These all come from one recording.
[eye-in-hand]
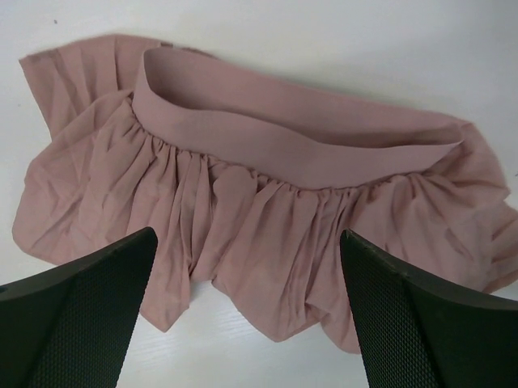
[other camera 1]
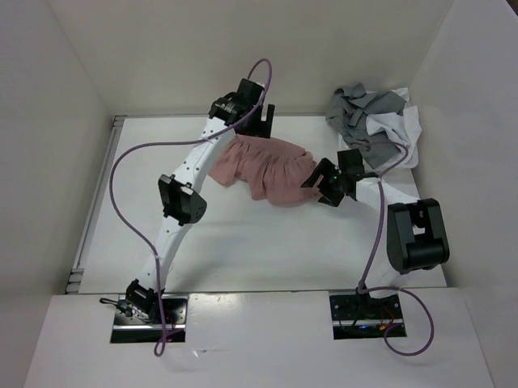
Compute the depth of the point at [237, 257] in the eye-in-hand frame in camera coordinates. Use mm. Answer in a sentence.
From where the picture was taken, the point at [237, 257] in the eye-in-hand frame is about 239 millimeters away.

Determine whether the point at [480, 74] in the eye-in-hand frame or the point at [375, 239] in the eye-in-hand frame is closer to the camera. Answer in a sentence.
For the point at [480, 74] in the eye-in-hand frame versus the point at [375, 239] in the eye-in-hand frame, closer to the camera is the point at [375, 239] in the eye-in-hand frame.

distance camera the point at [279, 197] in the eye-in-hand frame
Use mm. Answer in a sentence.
The point at [279, 197] in the eye-in-hand frame is at a depth of 237 millimeters.

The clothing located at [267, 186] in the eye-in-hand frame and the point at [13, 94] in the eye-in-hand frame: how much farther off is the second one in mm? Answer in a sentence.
Compared with the clothing located at [267, 186] in the eye-in-hand frame, the point at [13, 94] in the eye-in-hand frame is farther from the lens by 43 millimeters.

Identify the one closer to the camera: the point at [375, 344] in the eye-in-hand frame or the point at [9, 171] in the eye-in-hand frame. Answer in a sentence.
Looking at the point at [375, 344] in the eye-in-hand frame and the point at [9, 171] in the eye-in-hand frame, what sits nearer the lens is the point at [375, 344] in the eye-in-hand frame.

